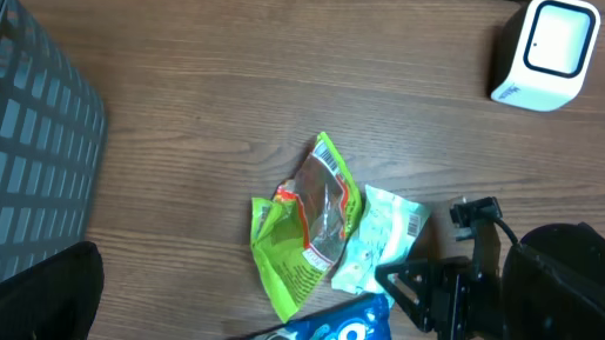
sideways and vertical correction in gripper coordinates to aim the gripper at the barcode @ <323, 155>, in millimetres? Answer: To center the barcode @ <323, 155> on the tool axis, the gripper moves 28 mm to the right and 142 mm down.
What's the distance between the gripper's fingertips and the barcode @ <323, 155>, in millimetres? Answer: About 334 mm straight-line.
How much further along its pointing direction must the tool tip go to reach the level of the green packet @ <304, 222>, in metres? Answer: That'd be 0.251 m.
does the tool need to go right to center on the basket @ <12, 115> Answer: no
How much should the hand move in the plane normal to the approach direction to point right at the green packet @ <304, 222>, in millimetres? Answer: Shift 7 mm to the right and 196 mm down.
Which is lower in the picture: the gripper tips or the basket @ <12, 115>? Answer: In the picture, the gripper tips appear lower than the basket @ <12, 115>.
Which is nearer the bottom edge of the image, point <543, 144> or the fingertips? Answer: The fingertips are nearer the bottom of the image than point <543, 144>.
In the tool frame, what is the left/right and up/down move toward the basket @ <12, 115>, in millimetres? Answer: Aligning the claw with the basket @ <12, 115> in the gripper's own frame takes 203 mm to the left and 37 mm down.
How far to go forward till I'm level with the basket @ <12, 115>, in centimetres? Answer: Looks like 17.4 cm.
